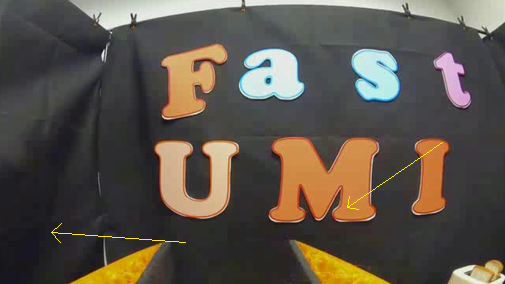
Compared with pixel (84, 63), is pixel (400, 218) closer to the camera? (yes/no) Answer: yes
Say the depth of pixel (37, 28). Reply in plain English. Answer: 57.0 centimetres, roughly.
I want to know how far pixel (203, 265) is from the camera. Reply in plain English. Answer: Depth: 79.5 centimetres.
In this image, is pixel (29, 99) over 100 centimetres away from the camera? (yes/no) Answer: no
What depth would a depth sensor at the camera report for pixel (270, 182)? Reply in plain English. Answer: Maybe 79.8 centimetres.
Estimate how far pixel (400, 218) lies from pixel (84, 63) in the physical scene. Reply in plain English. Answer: They're about 142.0 centimetres apart.
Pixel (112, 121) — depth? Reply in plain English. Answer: It's 96.4 centimetres away.
